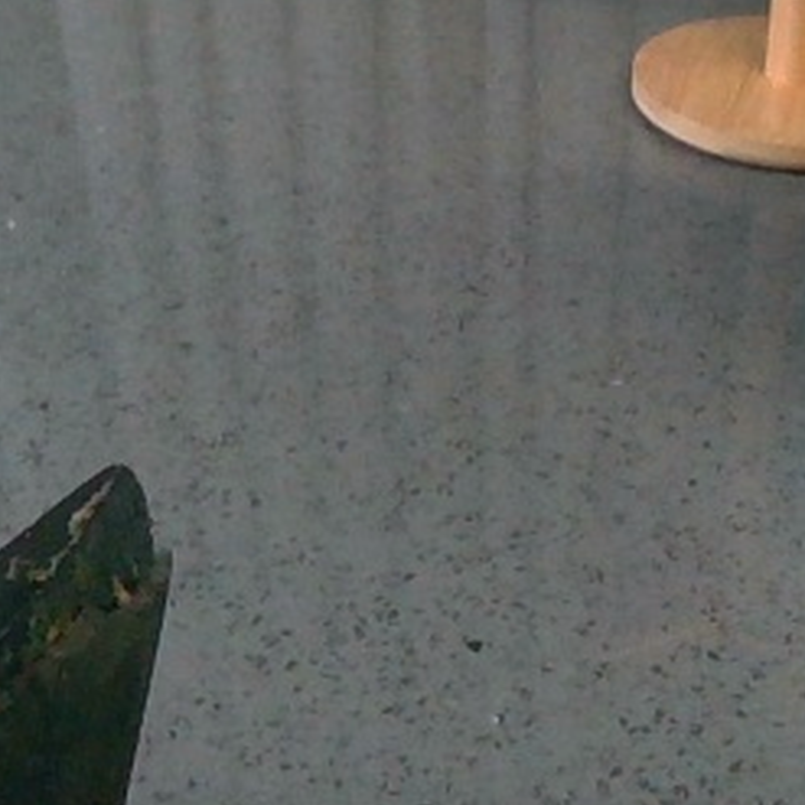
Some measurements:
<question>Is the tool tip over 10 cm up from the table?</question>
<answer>Yep.</answer>
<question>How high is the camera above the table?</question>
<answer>22.0 cm.</answer>
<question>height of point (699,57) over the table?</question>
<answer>1.6 cm.</answer>
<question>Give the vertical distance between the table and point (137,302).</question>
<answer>0.0 cm.</answer>
